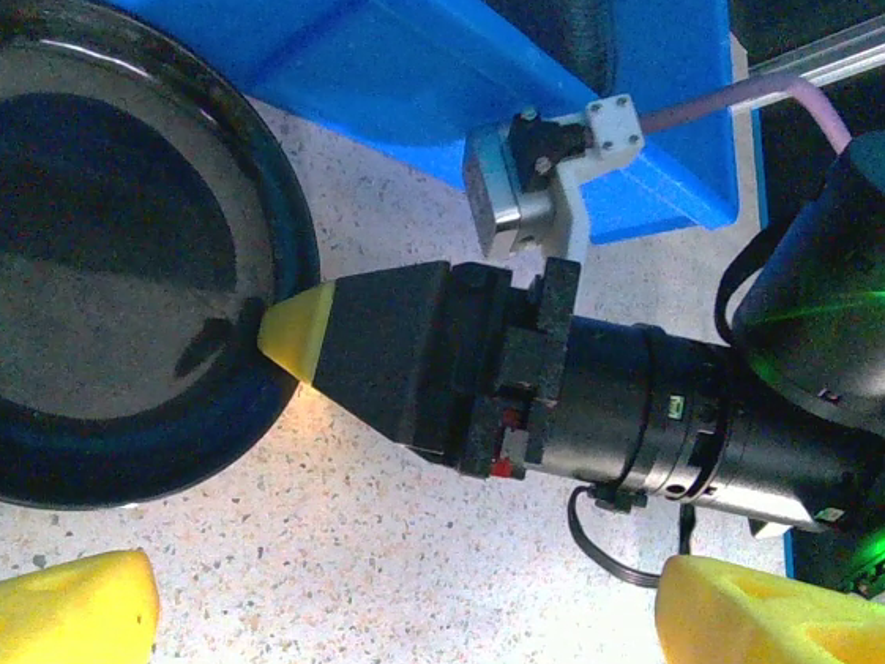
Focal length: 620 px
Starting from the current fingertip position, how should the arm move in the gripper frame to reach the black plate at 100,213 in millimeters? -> The fingertips need to go 96 millimeters left, 27 millimeters up and 123 millimeters forward.
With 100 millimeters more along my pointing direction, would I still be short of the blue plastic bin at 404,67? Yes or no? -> Yes.
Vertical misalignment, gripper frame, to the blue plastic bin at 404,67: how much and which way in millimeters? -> The blue plastic bin at 404,67 is 68 millimeters up.
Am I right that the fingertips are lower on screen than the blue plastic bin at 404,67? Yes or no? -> Yes.
